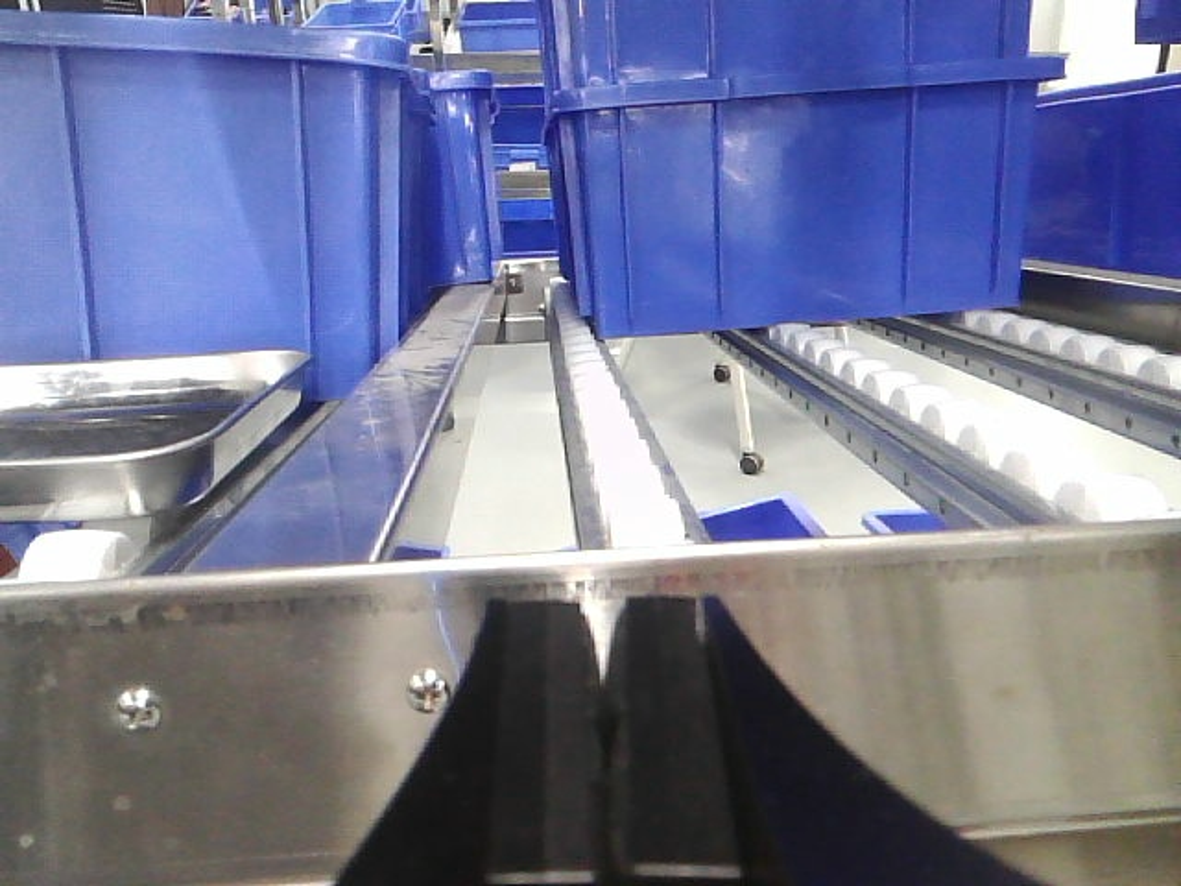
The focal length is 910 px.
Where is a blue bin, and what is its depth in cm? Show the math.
Location: (814, 165)
Endpoints: (563, 167), (1026, 167)
Apparent size = 1026 - 563 = 463 px
Real size ≈ 33.5 cm
Distance = focal length * real size / apparent size = 910 * 33.5 / 463 = 65.8 cm
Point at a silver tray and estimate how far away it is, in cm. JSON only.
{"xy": [141, 425], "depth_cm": 39.5}
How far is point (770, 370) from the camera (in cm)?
68.2
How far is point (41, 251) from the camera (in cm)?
42.8
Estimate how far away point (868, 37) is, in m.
0.634
